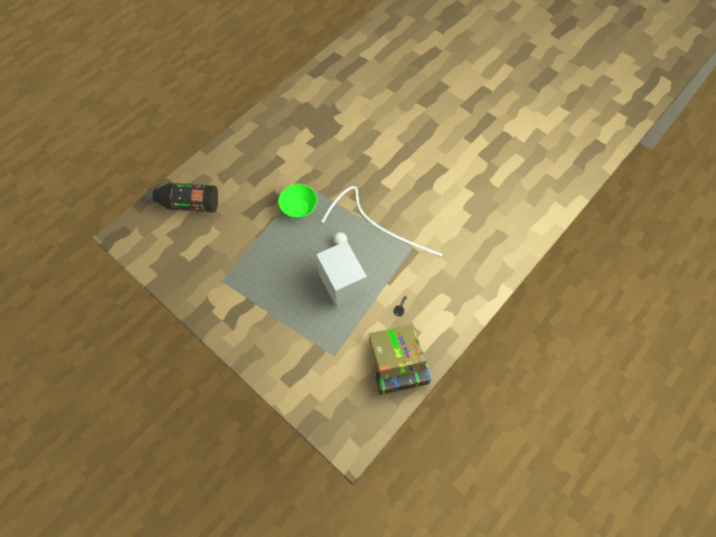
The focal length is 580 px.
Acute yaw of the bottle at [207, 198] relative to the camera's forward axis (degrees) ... 86
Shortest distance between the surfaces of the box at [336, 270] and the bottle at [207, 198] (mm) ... 267
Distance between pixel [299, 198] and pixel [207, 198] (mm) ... 196
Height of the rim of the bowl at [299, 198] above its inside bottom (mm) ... 30
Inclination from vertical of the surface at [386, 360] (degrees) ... 63
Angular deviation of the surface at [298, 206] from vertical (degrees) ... 89
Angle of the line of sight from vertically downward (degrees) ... 25
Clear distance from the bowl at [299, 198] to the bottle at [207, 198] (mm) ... 140
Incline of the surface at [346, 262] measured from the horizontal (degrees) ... 0
